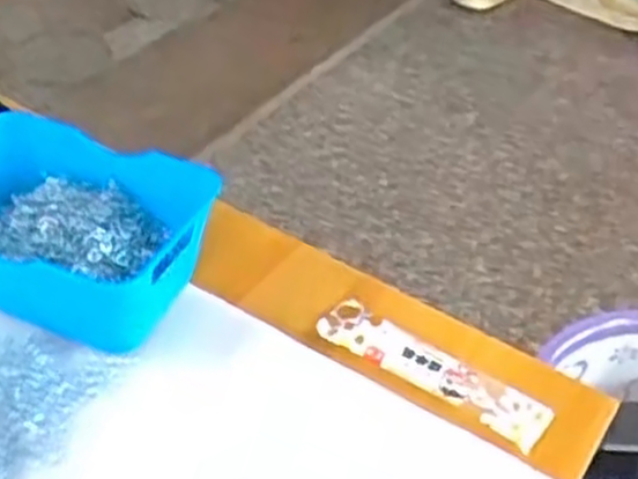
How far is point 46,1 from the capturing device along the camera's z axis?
1.692 meters

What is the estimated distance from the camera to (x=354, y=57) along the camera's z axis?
1.581 m

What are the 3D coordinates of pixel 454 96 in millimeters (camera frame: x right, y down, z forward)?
(245, -257, 1610)

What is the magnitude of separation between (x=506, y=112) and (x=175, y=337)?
1.222 metres

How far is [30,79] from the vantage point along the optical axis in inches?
71.18

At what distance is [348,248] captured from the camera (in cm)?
135.0

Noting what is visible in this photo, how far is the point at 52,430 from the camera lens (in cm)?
44.4

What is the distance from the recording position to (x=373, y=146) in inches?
57.67

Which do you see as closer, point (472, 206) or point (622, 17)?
point (472, 206)

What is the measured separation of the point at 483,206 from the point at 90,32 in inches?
32.44

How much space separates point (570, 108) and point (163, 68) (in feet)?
2.521

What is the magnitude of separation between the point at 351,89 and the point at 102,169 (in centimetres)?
106.6

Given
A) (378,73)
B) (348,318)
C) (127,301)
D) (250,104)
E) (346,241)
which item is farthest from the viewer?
(250,104)

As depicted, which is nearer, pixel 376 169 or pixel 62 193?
pixel 62 193

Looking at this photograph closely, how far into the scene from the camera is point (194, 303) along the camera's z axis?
0.513 metres

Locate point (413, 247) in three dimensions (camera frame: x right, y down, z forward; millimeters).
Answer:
(142, 11, 1348)

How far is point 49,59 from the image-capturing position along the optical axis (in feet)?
5.790

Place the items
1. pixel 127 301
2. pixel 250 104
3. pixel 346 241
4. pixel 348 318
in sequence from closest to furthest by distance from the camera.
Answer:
pixel 127 301 < pixel 348 318 < pixel 346 241 < pixel 250 104

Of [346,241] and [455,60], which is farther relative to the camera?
[455,60]

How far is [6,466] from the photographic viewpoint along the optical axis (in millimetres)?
423

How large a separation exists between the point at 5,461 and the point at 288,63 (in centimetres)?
137.9

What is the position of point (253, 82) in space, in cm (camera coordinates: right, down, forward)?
(-12.8, -30.8, 176.0)

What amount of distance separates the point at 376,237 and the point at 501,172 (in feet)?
0.886
